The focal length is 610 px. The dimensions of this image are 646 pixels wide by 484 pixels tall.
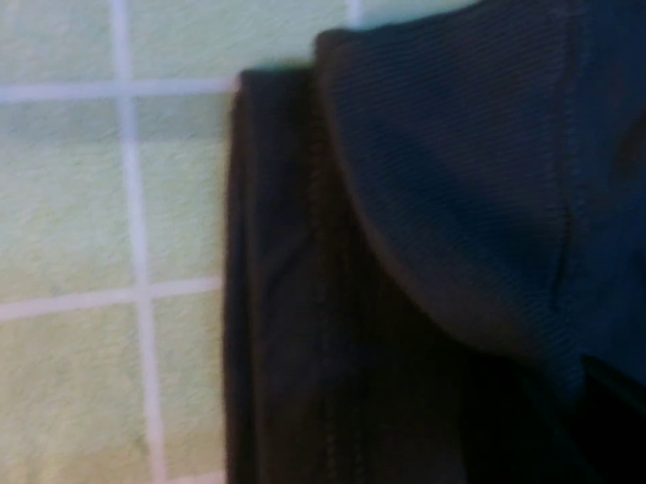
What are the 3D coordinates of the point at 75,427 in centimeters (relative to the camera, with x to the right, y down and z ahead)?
(-4.3, 3.3, 10.5)

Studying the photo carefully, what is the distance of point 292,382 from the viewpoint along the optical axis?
4.47 inches

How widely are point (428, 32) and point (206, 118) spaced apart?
4.5cm

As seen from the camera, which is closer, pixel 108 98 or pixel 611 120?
pixel 108 98

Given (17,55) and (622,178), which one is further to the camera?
(622,178)

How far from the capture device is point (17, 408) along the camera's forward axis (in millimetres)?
102

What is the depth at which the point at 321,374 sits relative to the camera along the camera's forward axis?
0.11 metres

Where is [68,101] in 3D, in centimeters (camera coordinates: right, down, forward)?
(-4.3, -2.4, 10.3)

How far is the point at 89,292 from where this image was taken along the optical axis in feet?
0.34

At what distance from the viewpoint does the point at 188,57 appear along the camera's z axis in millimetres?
108

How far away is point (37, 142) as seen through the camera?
0.10 metres

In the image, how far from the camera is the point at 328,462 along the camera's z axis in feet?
0.38

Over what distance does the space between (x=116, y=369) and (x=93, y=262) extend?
0.02m

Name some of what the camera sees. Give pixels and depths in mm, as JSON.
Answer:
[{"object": "shirt", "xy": [437, 201], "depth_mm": 117}]

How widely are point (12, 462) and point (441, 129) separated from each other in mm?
98

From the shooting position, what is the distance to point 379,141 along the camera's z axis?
114 millimetres

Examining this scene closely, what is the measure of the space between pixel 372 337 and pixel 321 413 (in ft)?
0.06
